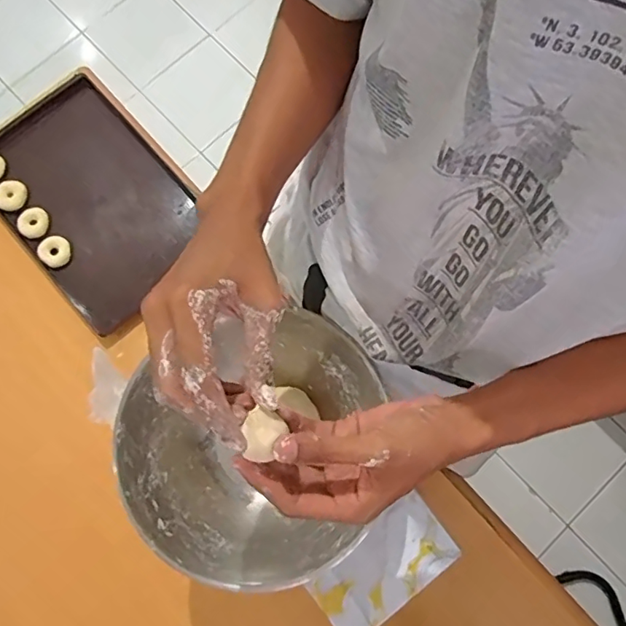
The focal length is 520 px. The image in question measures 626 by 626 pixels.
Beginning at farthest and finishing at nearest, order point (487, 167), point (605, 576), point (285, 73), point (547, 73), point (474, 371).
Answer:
1. point (605, 576)
2. point (474, 371)
3. point (285, 73)
4. point (487, 167)
5. point (547, 73)

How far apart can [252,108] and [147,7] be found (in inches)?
63.70

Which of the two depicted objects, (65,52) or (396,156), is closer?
(396,156)

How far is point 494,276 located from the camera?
1.025 ft

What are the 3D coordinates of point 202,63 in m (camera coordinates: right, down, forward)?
(-0.357, -0.805, 1.708)

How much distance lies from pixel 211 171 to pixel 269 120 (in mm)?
1283

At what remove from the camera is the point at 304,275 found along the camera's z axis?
520mm

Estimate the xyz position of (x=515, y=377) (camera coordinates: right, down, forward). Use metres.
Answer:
(0.146, 0.047, 0.378)

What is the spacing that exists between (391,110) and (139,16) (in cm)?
169.0

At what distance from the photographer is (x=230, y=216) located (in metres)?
0.349

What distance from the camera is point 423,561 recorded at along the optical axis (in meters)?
0.563

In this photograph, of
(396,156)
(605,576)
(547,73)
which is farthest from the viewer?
(605,576)

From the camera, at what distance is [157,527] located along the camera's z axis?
501 millimetres

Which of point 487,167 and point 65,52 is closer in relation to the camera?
point 487,167

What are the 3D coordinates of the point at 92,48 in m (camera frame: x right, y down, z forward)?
(-0.732, -0.876, 1.757)

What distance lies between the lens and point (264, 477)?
1.112 ft

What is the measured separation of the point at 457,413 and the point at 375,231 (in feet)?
0.475

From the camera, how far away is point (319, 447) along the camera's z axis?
327 millimetres

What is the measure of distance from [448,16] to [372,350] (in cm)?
26.1

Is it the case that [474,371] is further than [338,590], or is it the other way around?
[338,590]

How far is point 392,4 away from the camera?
26.4cm

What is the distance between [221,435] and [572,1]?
261mm

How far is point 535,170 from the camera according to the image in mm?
262
